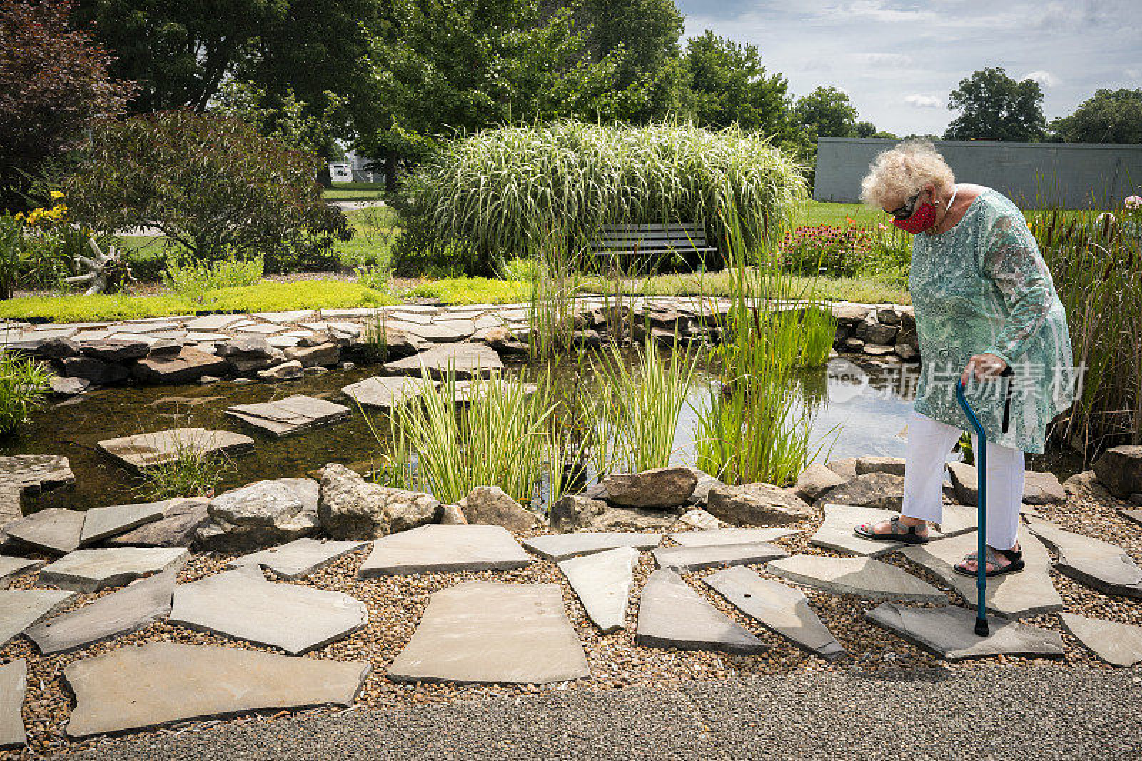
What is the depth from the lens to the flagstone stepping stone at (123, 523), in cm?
292.0
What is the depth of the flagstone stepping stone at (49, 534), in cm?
286.6
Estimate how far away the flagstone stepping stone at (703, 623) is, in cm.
216.4
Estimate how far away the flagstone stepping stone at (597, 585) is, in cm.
242.6
